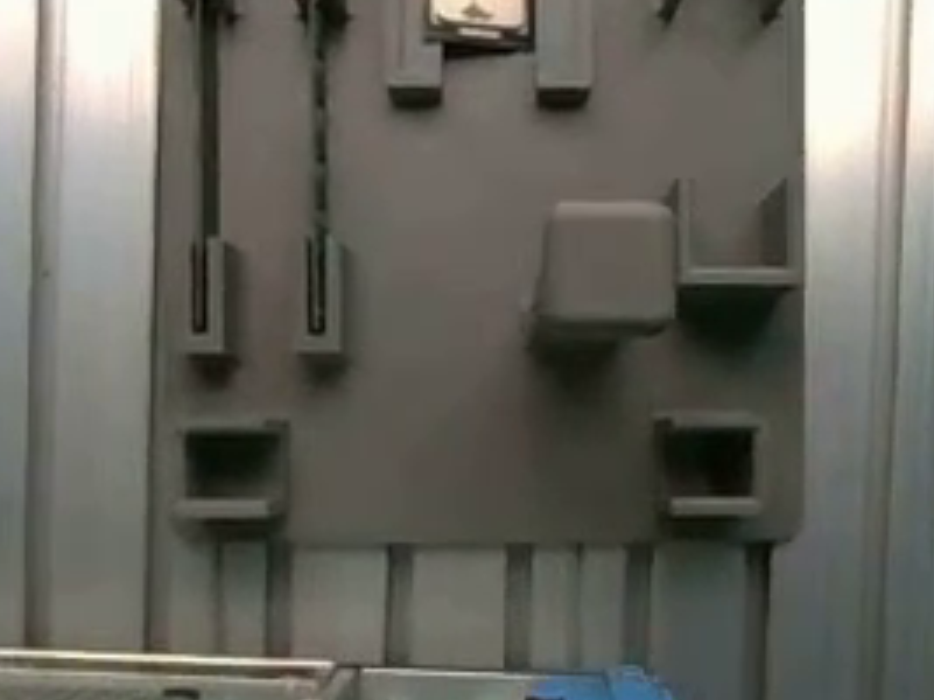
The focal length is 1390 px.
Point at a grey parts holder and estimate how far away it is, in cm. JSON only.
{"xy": [477, 190], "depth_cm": 44.6}
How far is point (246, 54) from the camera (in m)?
0.442
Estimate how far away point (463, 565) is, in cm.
45.8
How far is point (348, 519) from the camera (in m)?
0.449
